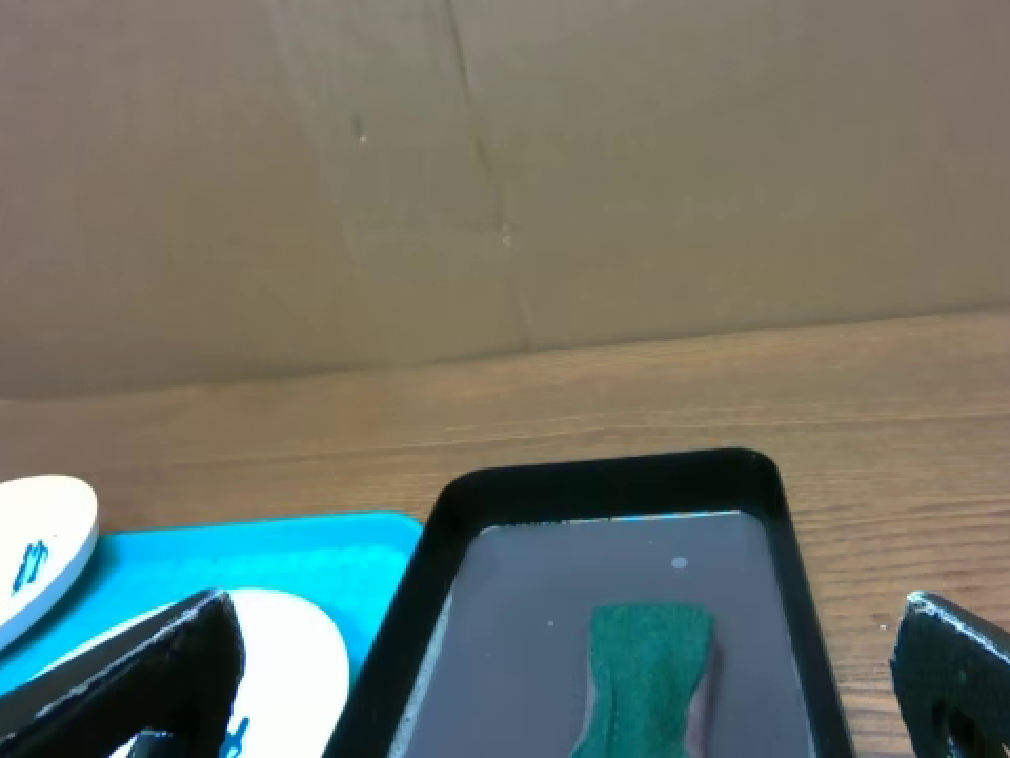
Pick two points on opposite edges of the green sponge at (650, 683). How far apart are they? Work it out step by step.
Physical span: about 4.6 cm
Opposite edges: (591, 676), (706, 690)
Apparent span = sqrt((706 - 591)^2 + (690 - 676)^2) = 116 px
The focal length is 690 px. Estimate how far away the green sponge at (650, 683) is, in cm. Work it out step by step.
Depth = focal length * physical span / apparent span = 690 * 4.6 / 116 = 27.4 cm
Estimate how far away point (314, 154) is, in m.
0.60
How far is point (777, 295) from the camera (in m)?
0.60
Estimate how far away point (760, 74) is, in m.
0.52
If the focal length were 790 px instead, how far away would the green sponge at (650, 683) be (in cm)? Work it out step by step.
Depth = focal length * physical span / apparent span = 790 * 4.6 / 116 = 31.3 cm
